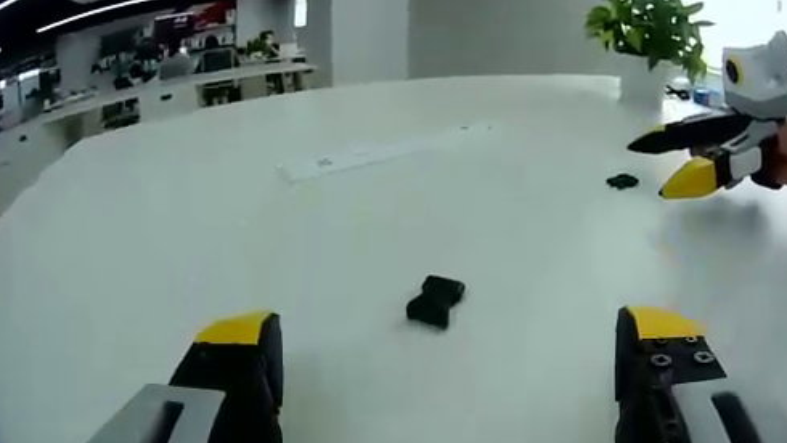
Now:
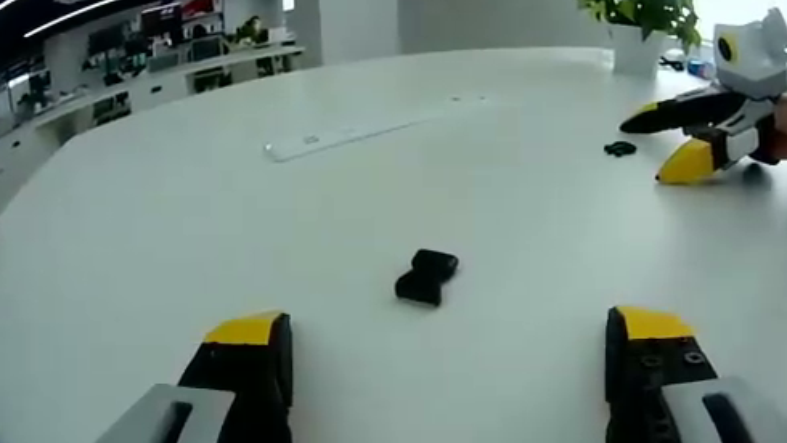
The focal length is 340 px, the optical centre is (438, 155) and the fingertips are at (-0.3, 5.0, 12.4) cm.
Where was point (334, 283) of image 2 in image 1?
[345, 303]
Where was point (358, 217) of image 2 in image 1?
[369, 242]
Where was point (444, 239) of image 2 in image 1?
[451, 266]
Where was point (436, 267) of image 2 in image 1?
[444, 292]
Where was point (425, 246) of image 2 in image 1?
[434, 273]
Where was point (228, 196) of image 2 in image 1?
[239, 213]
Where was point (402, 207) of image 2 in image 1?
[411, 234]
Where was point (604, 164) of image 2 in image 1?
[607, 195]
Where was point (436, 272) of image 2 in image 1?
[444, 296]
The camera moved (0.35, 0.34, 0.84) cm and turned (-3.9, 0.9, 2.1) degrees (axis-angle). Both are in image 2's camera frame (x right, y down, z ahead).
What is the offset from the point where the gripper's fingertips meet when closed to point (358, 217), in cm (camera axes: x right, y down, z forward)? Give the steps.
In image 1: (369, 242)
Lens distortion: small
Without the rotation = (369, 242) rotated by (3.9, -0.9, -2.1) degrees = (367, 220)
Shift in x = 367 - 358 = 9 px, too small to triangulate
Depth by eye ≈ 18.8 cm
Right of the camera = (x - centre x) * depth / focal length = (358 - 438) * 18.8 / 340 = -4.4 cm
Down from the camera = (y - centre y) * depth / focal length = (217 - 155) * 18.8 / 340 = 3.4 cm
Offset = (right, down, depth) - fingertips = (-4.4, 3.4, 18.8) - (-0.3, 5.0, 12.4) = (-4.1, -1.6, 6.4) cm
Is that point where the fingertips would close? no
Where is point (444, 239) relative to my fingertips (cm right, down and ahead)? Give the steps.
In image 1: (451, 266)
Lens distortion: small
Without the rotation = (451, 266) rotated by (3.9, -0.9, -2.1) degrees = (449, 240)
Shift in x = 449 - 444 = 5 px, too small to triangulate
Depth by eye ≈ 17.0 cm
Right of the camera = (x - centre x) * depth / focal length = (444 - 438) * 17.0 / 340 = 0.3 cm
Down from the camera = (y - centre y) * depth / focal length = (239 - 155) * 17.0 / 340 = 4.2 cm
Offset = (right, down, depth) - fingertips = (0.3, 4.2, 17.0) - (-0.3, 5.0, 12.4) = (0.6, -0.8, 4.6) cm
Is that point where the fingertips would close? no
